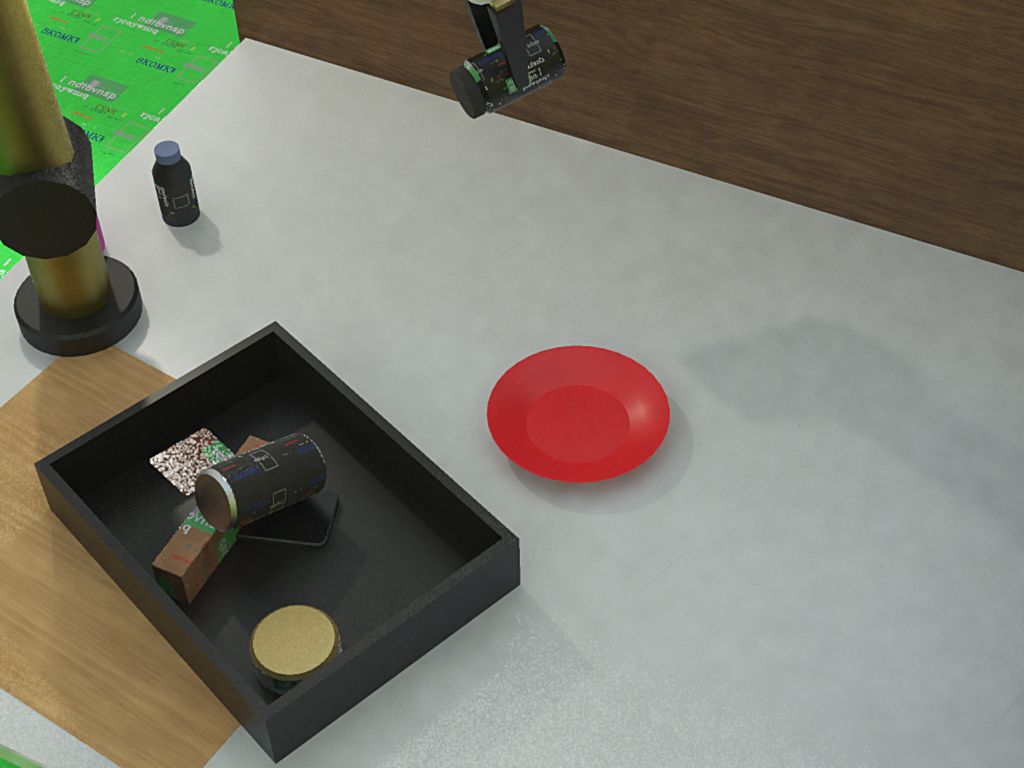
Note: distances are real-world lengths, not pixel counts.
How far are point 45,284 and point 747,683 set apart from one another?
2.876 ft

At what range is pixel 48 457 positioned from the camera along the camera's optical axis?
5.502 feet

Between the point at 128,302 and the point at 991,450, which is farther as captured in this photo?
the point at 128,302

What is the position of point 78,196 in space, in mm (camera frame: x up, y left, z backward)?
(195, 451, -1724)

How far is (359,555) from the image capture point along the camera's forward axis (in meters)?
1.675

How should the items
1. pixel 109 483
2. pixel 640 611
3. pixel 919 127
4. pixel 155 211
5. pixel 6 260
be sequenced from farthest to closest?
pixel 6 260 > pixel 155 211 > pixel 919 127 > pixel 109 483 > pixel 640 611

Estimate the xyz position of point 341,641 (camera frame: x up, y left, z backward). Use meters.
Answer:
(-0.249, 0.165, -1.606)

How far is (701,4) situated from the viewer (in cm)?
189.1

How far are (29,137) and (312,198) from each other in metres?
0.445

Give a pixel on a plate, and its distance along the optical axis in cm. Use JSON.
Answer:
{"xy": [578, 414], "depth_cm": 179.8}

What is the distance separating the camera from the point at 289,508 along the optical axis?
5.603 feet

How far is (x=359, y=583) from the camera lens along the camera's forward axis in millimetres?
1652

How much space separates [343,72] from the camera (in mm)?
2225

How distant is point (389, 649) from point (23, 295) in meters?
0.664

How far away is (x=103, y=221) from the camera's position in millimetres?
2032

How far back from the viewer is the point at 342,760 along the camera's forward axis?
4.995 ft

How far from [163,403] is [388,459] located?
0.244 m

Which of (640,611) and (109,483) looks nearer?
(640,611)
